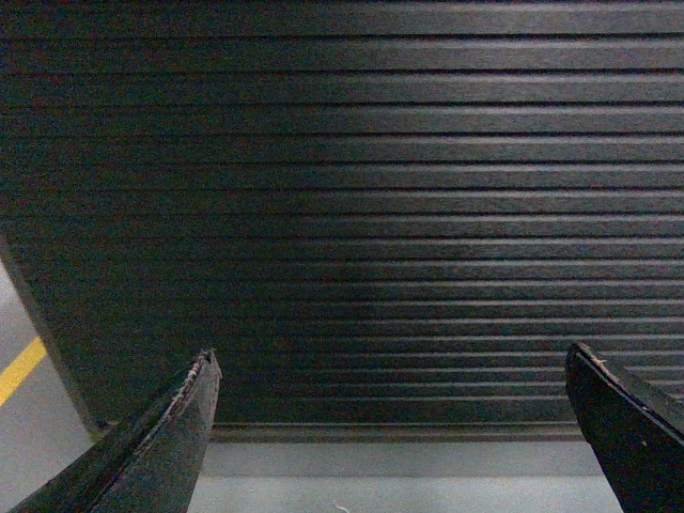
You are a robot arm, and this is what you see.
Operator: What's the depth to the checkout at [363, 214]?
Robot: approximately 38.0 cm
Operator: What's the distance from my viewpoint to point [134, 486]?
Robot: approximately 6.8 cm
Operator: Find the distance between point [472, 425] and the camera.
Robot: approximately 52.4 cm
